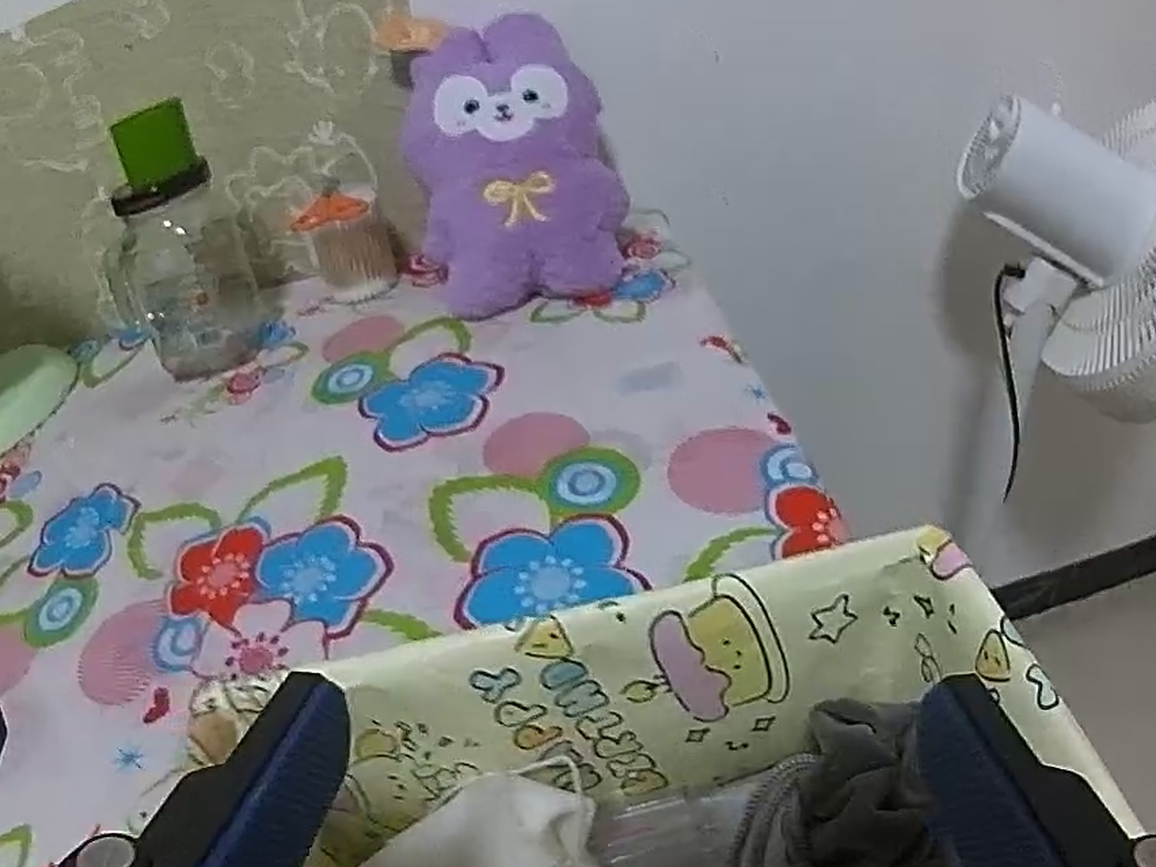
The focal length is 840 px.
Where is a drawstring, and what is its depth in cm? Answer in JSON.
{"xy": [856, 795], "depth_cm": 18.2}
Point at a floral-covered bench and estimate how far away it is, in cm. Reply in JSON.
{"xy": [422, 468], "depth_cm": 41.9}
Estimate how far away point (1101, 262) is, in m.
0.573
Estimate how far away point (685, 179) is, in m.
0.675
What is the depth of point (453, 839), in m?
0.188
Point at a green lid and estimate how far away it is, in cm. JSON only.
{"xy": [155, 145], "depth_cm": 44.5}
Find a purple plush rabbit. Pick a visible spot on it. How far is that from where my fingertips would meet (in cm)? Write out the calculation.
Where the fingertips would meet: at (637, 693), depth ≈ 12.9 cm
Purple plush rabbit: at (520, 170), depth ≈ 51.6 cm
Ahead = object depth - fingertip depth = 51.6 - 12.9 = 38.7 cm
Right of the fingertips ≈ -7.3 cm
Down from the fingertips ≈ -22.6 cm
Distance = sqrt(ahead^2 + right^2 + down^2) = sqrt(38.7^2 + (-7.3)^2 + (-22.6)^2) = 45.4 cm
